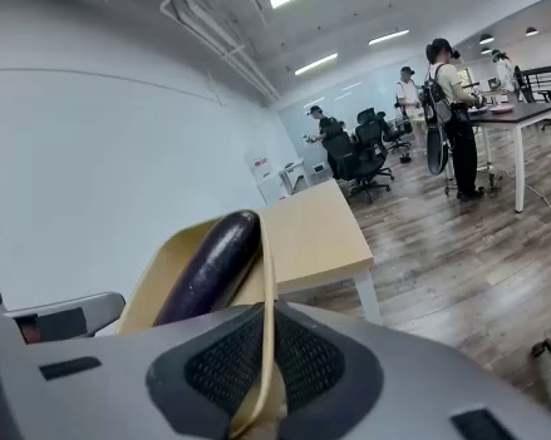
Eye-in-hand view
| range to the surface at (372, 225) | 1.89 m |
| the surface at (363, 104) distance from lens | 4.16 m |
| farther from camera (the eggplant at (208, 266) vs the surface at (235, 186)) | The surface at (235, 186) |
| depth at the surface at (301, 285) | 0.54 m |
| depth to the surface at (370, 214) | 2.07 m |
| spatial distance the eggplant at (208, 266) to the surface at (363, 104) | 5.55 m |
